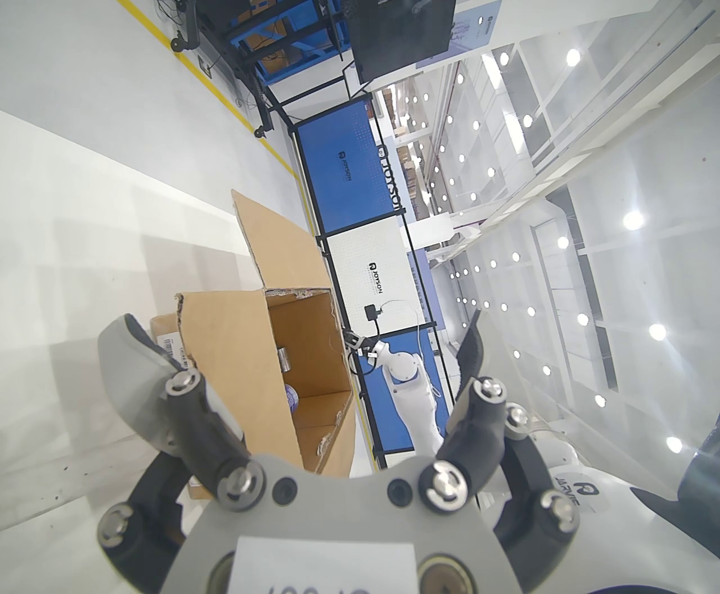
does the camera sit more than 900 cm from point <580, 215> no
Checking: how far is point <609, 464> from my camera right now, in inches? Estimated at 159.0 in.
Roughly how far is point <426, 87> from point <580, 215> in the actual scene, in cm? Roughly 377.7 cm in a straight line.
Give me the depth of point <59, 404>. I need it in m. It's 0.208 m away.
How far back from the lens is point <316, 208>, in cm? Its depth is about 343.9 cm.
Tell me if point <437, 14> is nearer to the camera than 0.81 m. no
